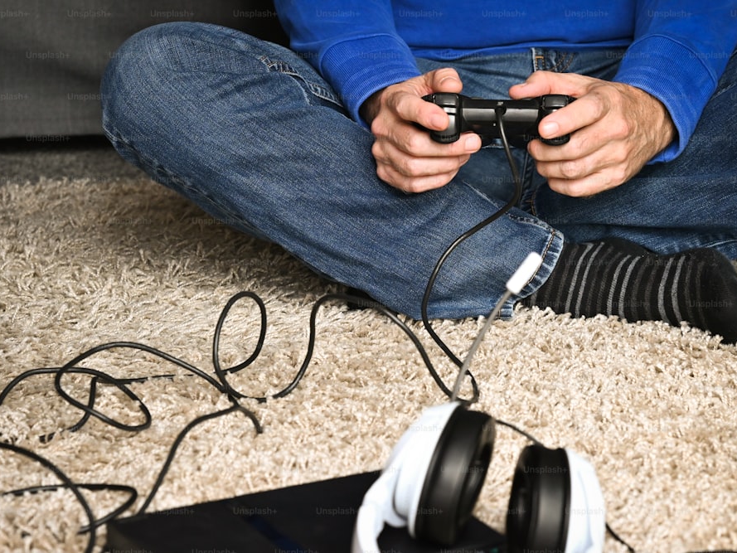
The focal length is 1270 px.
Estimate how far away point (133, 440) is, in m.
1.133
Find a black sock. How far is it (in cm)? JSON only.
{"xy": [647, 287], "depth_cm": 137.6}
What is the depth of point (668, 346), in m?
1.303
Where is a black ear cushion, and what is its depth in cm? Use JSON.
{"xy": [454, 476], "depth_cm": 92.6}
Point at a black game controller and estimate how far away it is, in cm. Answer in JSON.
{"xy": [487, 118], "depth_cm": 121.5}
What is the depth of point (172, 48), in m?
1.394
